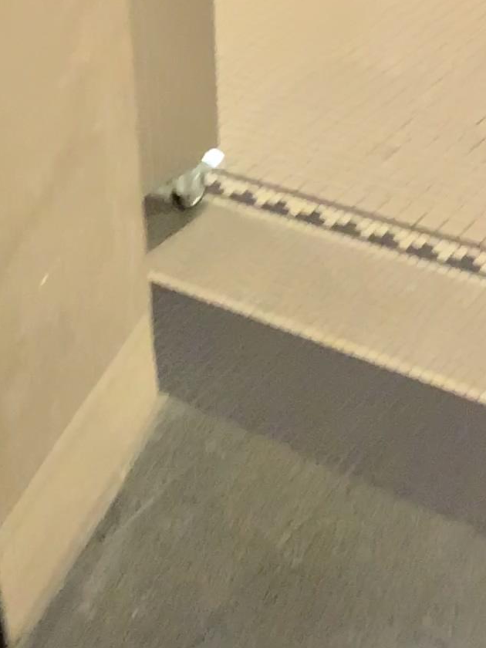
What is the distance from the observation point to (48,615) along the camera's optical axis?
1602mm

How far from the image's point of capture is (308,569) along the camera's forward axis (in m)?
1.66

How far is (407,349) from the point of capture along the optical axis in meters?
2.07

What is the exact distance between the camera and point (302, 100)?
9.41 ft

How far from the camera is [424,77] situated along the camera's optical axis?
2957mm

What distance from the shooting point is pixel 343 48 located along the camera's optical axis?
312 cm

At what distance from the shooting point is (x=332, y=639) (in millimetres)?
1567

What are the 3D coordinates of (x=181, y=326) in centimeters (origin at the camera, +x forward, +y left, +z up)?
(210, 11, 0)

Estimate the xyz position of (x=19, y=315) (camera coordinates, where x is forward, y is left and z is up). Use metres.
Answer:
(1.42, 0.26, 0.01)

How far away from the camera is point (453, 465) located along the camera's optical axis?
1837mm

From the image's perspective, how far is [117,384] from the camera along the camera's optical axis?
1.82 meters

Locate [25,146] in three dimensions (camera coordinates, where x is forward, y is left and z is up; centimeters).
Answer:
(136, 24, 20)
